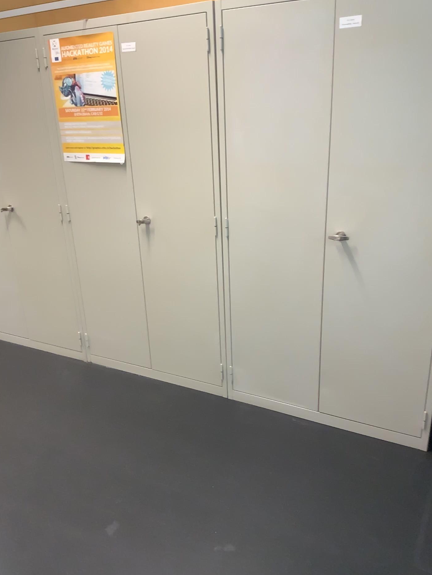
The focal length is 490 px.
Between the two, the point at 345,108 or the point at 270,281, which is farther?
the point at 270,281

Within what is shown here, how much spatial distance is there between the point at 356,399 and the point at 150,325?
1.17 metres

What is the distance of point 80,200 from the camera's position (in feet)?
8.93

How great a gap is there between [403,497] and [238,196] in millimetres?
1435

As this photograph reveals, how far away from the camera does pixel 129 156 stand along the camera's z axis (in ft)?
8.12

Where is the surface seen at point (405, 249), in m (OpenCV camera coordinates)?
(0.76, -0.15, 1.98)

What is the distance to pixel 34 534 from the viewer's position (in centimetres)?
185

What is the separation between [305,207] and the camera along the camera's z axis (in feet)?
6.98

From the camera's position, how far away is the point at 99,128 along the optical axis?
2497mm

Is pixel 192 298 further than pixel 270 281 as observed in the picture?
Yes

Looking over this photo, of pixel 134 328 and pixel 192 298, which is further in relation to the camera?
pixel 134 328

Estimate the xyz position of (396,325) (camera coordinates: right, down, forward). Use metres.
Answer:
(0.77, 0.16, 2.11)

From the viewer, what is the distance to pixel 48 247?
2.96 m

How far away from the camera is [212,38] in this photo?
2066 millimetres

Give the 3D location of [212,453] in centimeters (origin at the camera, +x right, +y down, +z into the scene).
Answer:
(-1, 76, 225)

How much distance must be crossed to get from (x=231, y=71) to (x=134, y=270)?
1151 millimetres

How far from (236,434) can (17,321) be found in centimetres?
179

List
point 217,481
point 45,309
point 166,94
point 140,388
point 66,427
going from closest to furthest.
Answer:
1. point 217,481
2. point 166,94
3. point 66,427
4. point 140,388
5. point 45,309

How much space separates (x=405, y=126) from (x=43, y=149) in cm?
188

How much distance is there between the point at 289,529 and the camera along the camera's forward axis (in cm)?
183

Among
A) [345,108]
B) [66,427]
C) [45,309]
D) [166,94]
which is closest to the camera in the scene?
[345,108]

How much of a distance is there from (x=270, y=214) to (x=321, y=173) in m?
0.30

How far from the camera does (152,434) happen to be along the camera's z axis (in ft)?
7.86
